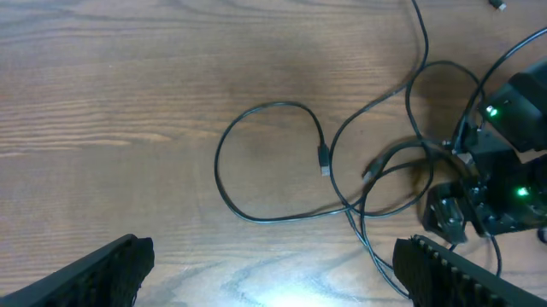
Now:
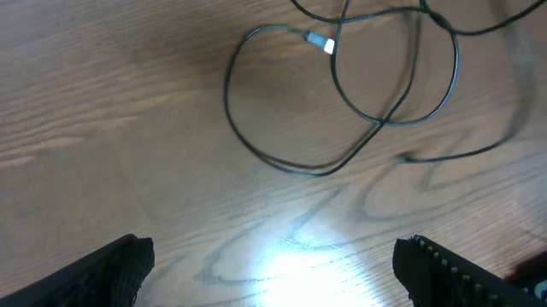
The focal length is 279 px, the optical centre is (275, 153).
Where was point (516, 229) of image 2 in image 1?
out of view
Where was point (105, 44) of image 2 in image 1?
[212, 73]
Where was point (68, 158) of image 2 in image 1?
[154, 151]
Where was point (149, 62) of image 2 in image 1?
[241, 95]
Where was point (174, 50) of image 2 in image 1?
[263, 91]
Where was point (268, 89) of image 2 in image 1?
[331, 142]
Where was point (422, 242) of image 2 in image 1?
on the gripper
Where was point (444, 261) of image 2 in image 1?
on the gripper
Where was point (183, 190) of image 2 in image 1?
[236, 205]
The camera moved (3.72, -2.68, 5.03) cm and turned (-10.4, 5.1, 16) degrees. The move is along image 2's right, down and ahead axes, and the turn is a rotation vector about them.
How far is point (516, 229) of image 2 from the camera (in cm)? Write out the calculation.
Same point in image 1: out of view, so can't triangulate
Estimated depth ≈ 37.2 cm
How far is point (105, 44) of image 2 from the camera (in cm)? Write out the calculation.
Same point in image 1: (212, 73)
Lens distortion: small
Corrected for the turn = (212, 73) rotated by (10.4, -5.1, -16) degrees = (151, 39)
Disparity in x = 151 − 105 = 46 px
Pixels from centre = 151 − 275 = -124 px
Depth = (focal length × move right − pixels from centre × move ahead) / disparity = (279 × 3.72 − (-124) × 5.03) / 46 = (1037.88 − (-623.72)) / 46 = 1661.6 / 46 = 36.1 cm
